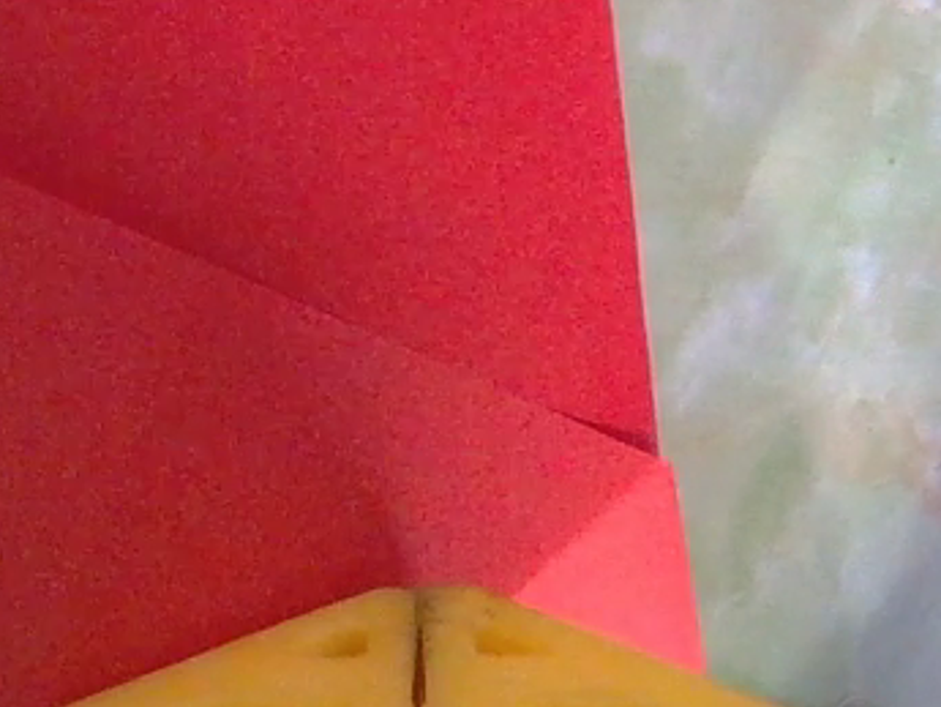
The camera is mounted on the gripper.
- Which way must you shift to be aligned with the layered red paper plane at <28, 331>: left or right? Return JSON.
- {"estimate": "left"}
